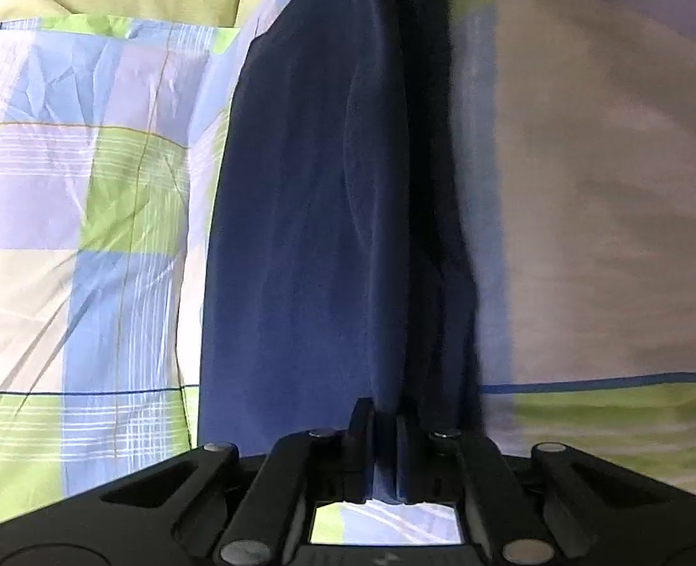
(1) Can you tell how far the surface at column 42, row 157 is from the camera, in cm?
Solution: 50.6
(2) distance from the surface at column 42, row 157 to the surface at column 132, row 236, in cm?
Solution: 16.7
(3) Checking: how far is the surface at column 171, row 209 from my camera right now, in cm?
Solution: 62.3
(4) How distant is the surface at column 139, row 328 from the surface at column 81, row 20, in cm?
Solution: 46.0
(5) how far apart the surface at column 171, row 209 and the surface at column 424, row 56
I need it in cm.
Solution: 51.3
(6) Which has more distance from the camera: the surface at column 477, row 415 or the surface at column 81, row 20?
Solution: surface at column 81, row 20
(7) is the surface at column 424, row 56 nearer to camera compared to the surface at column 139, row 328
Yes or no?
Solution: Yes.
